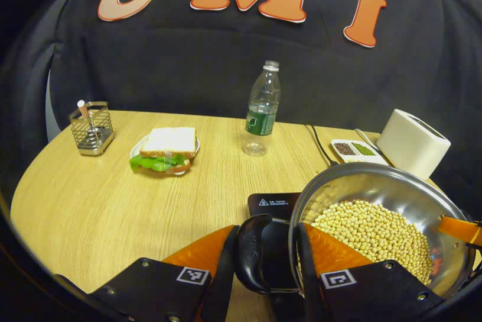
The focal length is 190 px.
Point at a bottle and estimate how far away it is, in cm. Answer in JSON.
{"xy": [265, 90], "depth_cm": 35.4}
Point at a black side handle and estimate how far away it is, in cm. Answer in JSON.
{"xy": [249, 253], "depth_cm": 9.9}
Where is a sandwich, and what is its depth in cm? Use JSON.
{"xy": [165, 155], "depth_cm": 30.3}
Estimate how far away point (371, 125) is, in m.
0.738
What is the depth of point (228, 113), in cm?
62.9
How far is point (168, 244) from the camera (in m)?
0.191
